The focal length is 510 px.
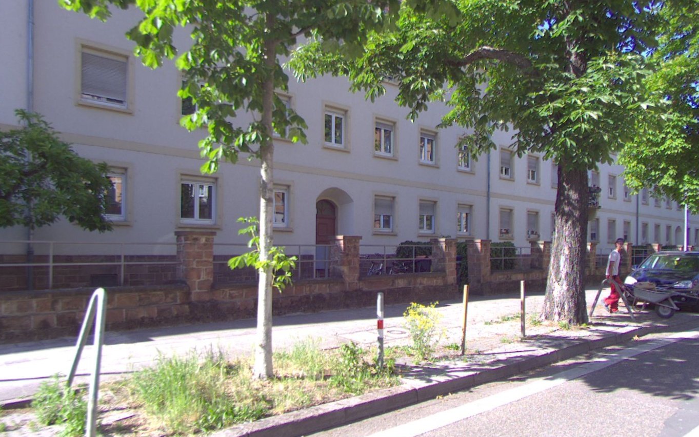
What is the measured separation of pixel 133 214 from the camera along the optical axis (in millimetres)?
14102

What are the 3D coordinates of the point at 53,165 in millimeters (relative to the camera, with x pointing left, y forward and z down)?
(5340, 9162, -919)

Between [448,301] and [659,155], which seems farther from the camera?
[659,155]

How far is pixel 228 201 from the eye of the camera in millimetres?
16065

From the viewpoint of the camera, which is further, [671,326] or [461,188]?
[461,188]

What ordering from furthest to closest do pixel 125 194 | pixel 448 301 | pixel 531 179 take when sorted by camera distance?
pixel 531 179 → pixel 125 194 → pixel 448 301

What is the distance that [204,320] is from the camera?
8.93m

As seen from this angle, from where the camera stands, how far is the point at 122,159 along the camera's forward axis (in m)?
14.0

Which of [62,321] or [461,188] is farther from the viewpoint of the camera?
[461,188]

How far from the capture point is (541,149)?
885 centimetres

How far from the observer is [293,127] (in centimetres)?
586

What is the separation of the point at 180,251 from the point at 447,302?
632 centimetres

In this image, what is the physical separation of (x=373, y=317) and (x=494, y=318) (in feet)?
7.59

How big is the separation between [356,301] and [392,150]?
11.0 metres

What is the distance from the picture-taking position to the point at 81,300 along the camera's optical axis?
25.3 feet

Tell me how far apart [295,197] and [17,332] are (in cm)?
1130

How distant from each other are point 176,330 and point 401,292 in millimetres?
5875

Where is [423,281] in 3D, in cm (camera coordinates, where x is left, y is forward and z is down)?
(-190, 1296, 154)

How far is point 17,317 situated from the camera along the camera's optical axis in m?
7.08

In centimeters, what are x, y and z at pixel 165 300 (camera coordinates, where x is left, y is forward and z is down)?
(314, 858, 135)

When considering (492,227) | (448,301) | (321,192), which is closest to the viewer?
(448,301)

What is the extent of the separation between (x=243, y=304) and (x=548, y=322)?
5532 mm

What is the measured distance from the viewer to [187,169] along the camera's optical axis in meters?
15.2
